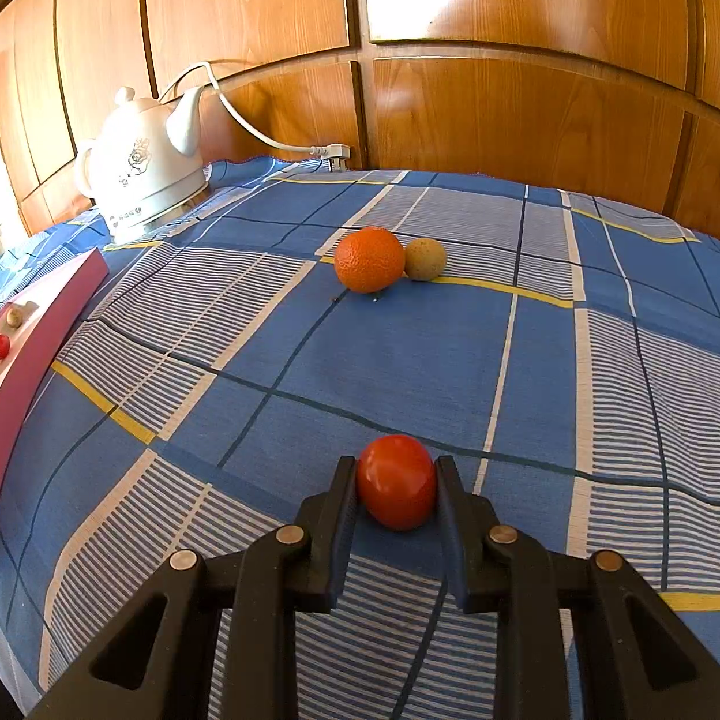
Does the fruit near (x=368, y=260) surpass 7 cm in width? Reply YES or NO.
NO
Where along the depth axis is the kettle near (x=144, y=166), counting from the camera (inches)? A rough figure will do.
10 in
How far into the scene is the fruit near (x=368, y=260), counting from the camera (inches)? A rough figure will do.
7 in
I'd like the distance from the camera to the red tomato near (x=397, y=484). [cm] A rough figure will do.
10 cm
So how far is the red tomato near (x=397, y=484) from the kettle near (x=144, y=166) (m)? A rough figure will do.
0.41 m
